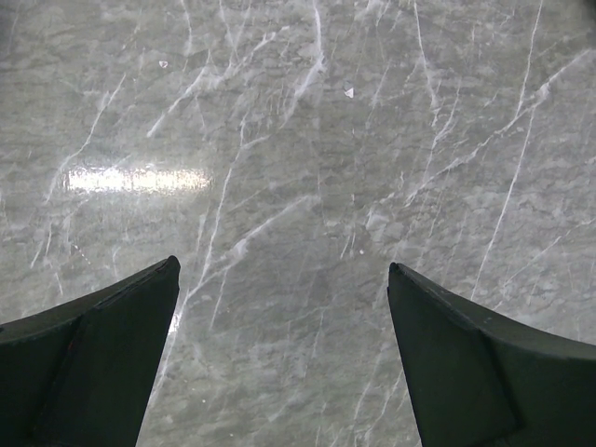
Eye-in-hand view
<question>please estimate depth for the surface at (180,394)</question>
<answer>The camera is 338 millimeters from the surface at (180,394).</answer>
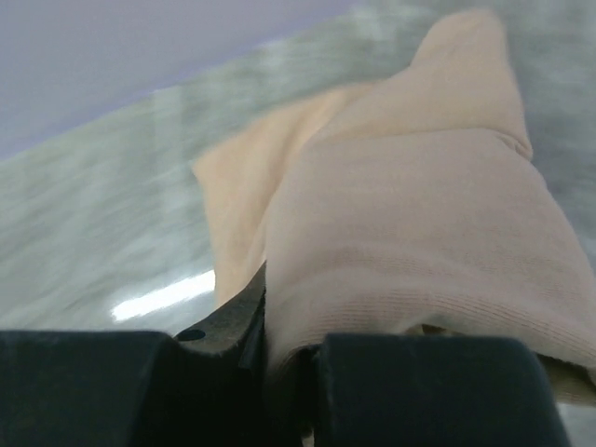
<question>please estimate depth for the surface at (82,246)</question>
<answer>The camera is 298 millimeters from the surface at (82,246).</answer>
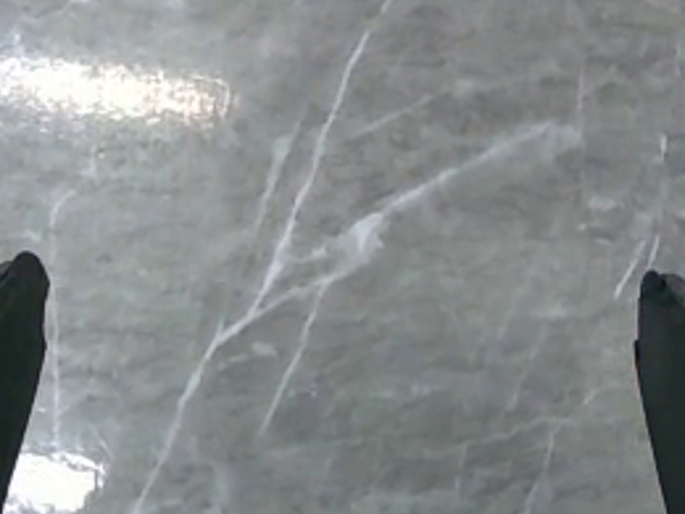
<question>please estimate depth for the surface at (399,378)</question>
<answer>The camera is 387 millimeters from the surface at (399,378).</answer>
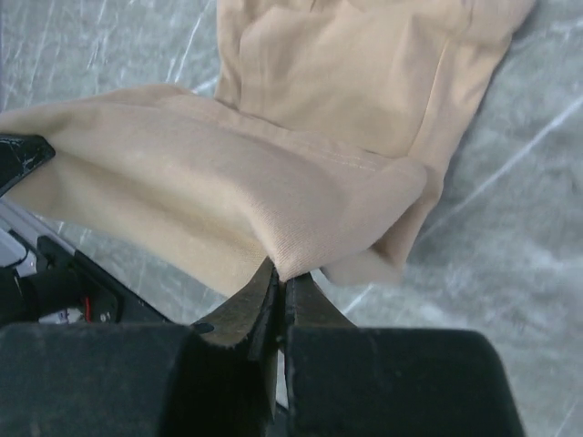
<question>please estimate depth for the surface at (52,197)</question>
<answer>The camera is 216 millimeters from the surface at (52,197).</answer>
